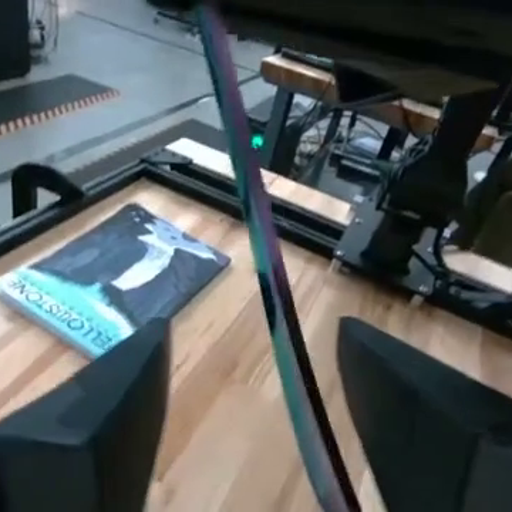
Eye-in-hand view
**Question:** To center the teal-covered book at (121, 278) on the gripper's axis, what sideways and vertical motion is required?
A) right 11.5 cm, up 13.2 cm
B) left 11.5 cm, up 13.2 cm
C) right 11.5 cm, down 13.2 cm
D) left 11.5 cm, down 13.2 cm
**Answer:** D) left 11.5 cm, down 13.2 cm

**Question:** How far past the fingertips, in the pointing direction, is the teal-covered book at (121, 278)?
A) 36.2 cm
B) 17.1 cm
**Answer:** A) 36.2 cm

